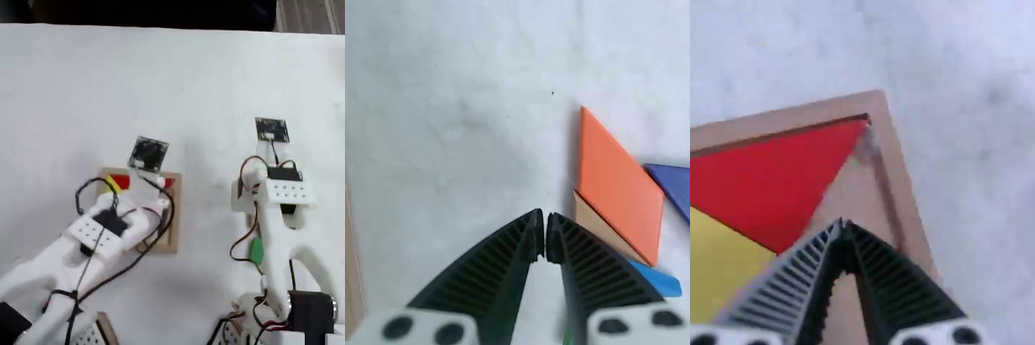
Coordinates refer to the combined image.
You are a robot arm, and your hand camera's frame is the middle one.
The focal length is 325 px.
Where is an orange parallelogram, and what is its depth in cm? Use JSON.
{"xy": [620, 183], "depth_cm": 13.0}
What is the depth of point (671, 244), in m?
0.145
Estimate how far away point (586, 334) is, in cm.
7.3
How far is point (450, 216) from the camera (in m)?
0.145
